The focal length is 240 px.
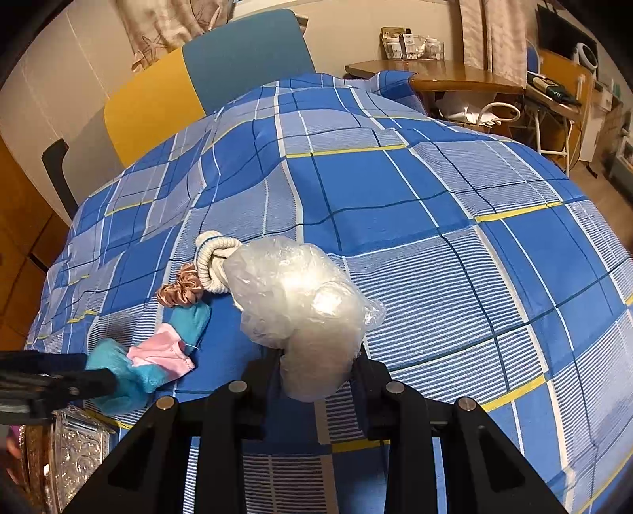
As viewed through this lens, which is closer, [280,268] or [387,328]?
[280,268]

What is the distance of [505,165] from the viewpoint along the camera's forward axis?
0.233 meters

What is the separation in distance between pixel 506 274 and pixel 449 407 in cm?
15.9

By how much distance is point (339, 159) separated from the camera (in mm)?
279

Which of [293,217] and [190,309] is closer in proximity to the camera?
[190,309]

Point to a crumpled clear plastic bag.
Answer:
(300,308)

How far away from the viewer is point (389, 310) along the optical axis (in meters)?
0.177

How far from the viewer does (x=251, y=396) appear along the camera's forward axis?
0.247ft

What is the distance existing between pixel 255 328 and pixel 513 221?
26.2 centimetres

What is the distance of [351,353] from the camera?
0.098 metres

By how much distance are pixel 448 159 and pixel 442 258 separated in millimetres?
169

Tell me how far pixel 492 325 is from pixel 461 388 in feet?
0.178

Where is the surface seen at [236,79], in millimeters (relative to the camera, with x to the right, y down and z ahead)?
(-245, -622, 550)

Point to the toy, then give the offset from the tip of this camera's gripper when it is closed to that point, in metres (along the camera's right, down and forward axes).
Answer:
(118, 379), offset (-0.160, 0.047, 0.007)

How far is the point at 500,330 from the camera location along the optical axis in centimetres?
14.1

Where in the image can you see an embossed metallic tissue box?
[75, 450]

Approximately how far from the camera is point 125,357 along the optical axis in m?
0.155

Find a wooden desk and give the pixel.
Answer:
[455,75]

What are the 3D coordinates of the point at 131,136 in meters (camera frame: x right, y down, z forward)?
(-0.654, -0.501, 0.573)

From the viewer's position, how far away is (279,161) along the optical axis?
0.960ft

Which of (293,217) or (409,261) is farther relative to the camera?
(293,217)
